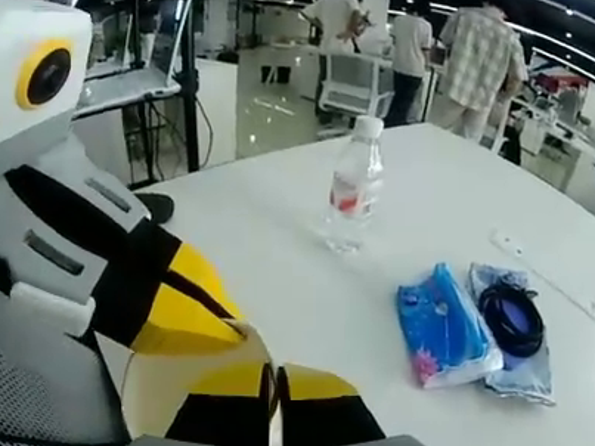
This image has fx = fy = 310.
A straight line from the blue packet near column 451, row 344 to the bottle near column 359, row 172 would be 21 cm long.
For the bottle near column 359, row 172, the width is 6 cm.
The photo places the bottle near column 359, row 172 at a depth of 34 cm.
